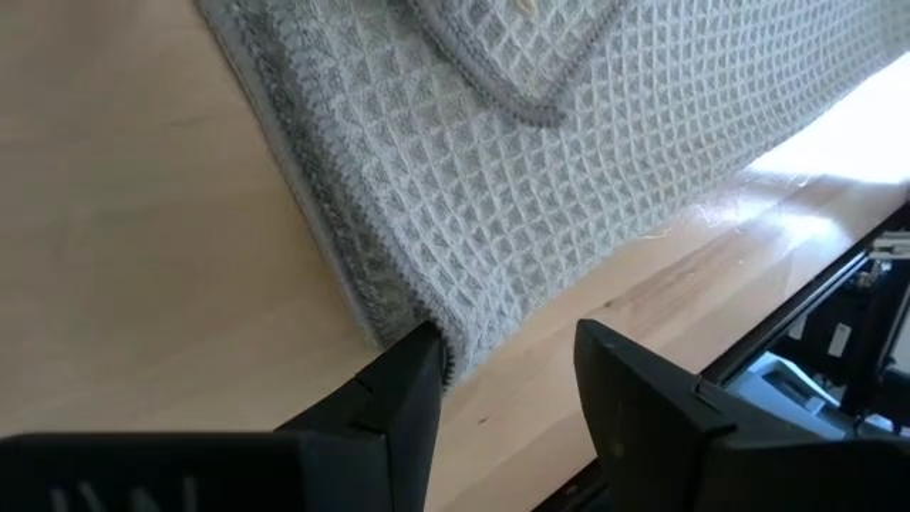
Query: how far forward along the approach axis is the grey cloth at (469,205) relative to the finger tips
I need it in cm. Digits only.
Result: 2.2
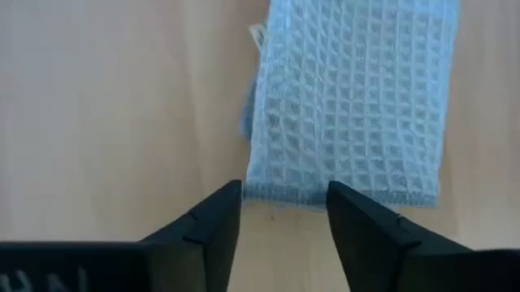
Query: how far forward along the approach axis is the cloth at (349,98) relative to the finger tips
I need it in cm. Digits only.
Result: 2.5
